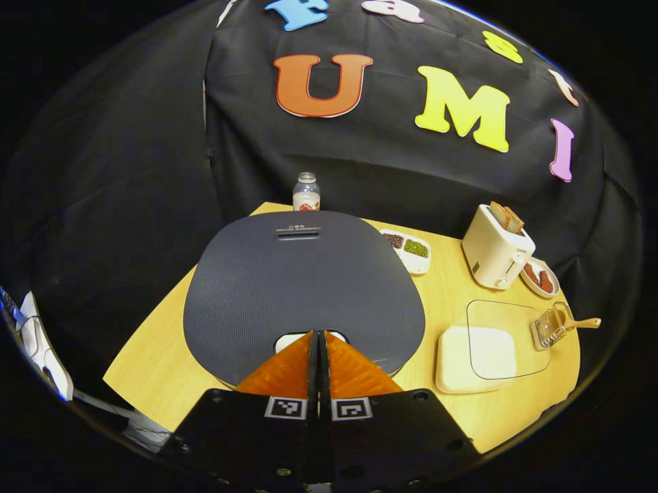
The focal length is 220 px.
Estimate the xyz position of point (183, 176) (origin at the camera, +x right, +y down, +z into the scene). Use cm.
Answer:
(-48.6, -26.9, 57.8)

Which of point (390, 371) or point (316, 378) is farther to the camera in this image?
point (390, 371)

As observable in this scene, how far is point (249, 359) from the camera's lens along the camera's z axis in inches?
4.63

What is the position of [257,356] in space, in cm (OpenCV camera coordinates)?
(-4.7, 8.1, 12.0)

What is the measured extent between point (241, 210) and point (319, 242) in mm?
708

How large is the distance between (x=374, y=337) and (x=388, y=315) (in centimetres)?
2.4

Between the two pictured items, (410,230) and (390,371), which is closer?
(390,371)

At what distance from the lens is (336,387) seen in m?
0.076

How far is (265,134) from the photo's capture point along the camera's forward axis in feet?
1.988

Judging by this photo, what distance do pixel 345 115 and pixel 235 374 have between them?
692mm

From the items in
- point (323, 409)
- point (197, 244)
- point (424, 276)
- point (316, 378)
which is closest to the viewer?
point (323, 409)

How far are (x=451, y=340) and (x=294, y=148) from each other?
70.2 cm

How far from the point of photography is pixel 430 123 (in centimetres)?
50.2

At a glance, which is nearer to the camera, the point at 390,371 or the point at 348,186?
the point at 390,371

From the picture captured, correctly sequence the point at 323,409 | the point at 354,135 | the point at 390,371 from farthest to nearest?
1. the point at 354,135
2. the point at 390,371
3. the point at 323,409

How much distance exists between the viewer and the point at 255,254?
0.668ft

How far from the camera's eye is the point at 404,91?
1.480ft

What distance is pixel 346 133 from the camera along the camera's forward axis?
575 millimetres

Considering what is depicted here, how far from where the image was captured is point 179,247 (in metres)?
0.674

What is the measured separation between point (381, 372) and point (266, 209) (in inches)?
26.27

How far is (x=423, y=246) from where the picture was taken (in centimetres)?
54.1

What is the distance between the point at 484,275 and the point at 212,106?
39.55 inches

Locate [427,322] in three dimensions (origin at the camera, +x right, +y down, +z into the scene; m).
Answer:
(0.178, 0.156, 0.346)
